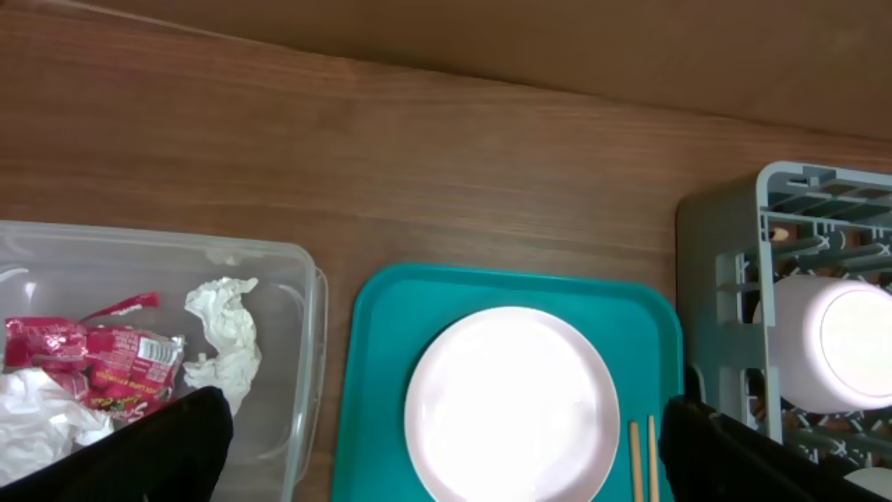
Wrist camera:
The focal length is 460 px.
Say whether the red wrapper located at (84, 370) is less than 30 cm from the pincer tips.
No
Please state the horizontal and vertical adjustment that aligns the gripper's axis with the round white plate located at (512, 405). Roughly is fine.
6 cm right and 23 cm down
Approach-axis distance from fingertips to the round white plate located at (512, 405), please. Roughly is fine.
23 cm
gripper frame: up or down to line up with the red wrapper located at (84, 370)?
Down
